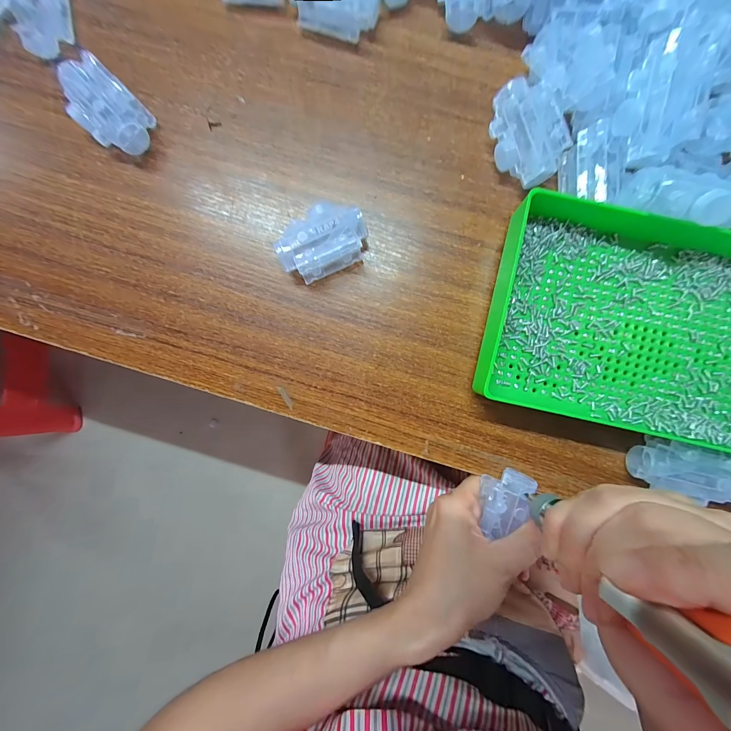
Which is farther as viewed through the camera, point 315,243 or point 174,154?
point 174,154

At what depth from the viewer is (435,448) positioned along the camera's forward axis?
25.6 centimetres

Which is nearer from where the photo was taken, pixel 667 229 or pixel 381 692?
pixel 667 229

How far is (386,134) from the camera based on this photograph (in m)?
0.256

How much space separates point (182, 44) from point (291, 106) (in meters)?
0.104

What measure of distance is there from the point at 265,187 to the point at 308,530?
1.182ft

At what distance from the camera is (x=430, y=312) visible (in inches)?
10.11

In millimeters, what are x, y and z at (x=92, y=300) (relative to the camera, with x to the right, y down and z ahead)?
(-223, -54, 259)

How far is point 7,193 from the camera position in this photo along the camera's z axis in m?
0.261

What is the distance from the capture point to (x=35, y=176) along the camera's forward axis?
262mm

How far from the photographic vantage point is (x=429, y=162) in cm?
25.6

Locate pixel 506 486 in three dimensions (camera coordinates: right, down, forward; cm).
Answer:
(10.5, 9.0, 23.5)

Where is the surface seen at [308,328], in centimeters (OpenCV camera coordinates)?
(-4.7, -3.0, 25.8)

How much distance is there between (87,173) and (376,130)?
23.8cm

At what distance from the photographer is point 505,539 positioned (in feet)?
0.730

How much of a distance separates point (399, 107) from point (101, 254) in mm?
272

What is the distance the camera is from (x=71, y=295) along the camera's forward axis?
0.258 m

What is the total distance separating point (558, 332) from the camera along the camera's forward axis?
24.0cm

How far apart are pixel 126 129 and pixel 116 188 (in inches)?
1.79

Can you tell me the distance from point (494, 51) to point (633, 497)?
0.332m
